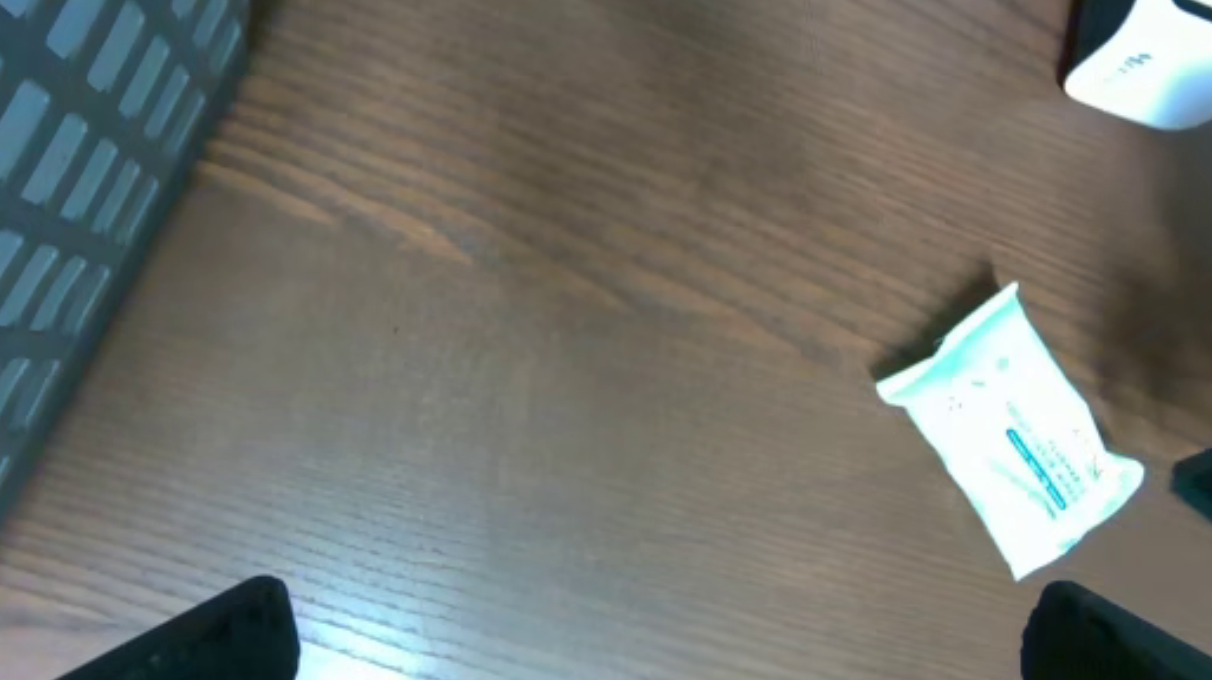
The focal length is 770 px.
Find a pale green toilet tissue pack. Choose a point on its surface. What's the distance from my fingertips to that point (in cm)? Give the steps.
Where the fingertips would meet: pixel (646, 623), depth: about 9.5 cm
Pale green toilet tissue pack: pixel (993, 404), depth: about 38.4 cm
Ahead = object depth - fingertip depth = 38.4 - 9.5 = 28.9 cm
Right of the fingertips: about 17.1 cm
Down from the fingertips: about -0.7 cm
Distance = sqrt(ahead^2 + right^2 + down^2) = sqrt(28.9^2 + 17.1^2 + (-0.7)^2) = 33.6 cm
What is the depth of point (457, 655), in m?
0.336
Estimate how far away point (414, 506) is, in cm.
33.7
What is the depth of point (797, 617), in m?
0.372
